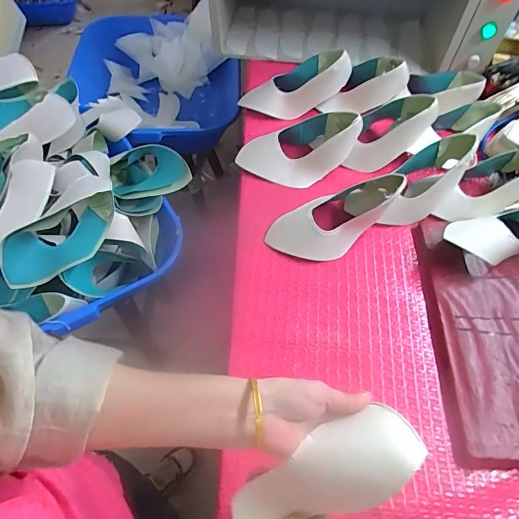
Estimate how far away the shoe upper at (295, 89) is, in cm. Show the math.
Endpoints: (243, 107), (347, 52)
Physical size ≈ 26.5 cm
Apparent size = sqrt((347 - 243)^2 + (107 - 52)^2) = 118 px
Focal length ≈ 390 px
Distance = focal length * physical size / apparent size = 390 * 26.5 / 118 = 87.6 cm
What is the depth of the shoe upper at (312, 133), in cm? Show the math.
Endpoints: (238, 166), (362, 120)
Physical size ≈ 26.1 cm
Apparent size = sqrt((362 - 238)^2 + (166 - 120)^2) = 132 px
Distance = focal length * physical size / apparent size = 390 * 26.1 / 132 = 77.1 cm
